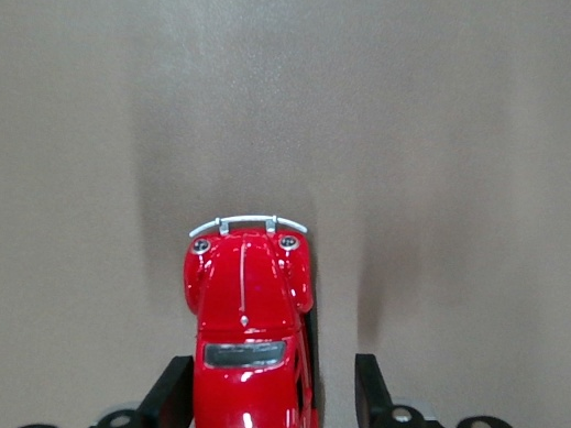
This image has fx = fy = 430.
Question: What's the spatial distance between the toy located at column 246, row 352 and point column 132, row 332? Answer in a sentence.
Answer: My estimate is 2.3 inches.

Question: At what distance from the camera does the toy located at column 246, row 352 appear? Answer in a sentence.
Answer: That's 5.3 inches.

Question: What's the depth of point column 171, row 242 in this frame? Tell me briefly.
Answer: Maybe 6.5 inches.

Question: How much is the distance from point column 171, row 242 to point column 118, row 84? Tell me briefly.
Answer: Just about 2.4 inches.

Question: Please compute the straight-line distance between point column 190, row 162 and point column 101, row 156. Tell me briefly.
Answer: Approximately 1.3 inches.

